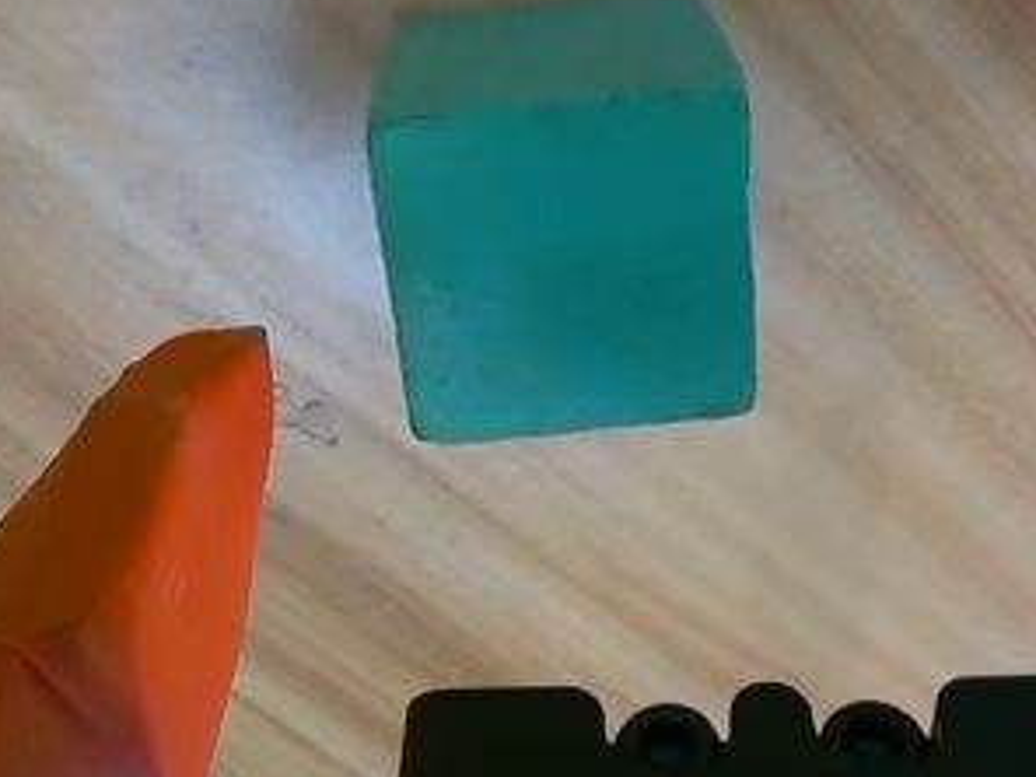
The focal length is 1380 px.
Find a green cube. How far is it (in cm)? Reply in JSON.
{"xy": [561, 148], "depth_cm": 14.5}
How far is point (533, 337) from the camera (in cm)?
15.4
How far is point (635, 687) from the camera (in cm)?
23.1
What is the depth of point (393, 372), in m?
0.201
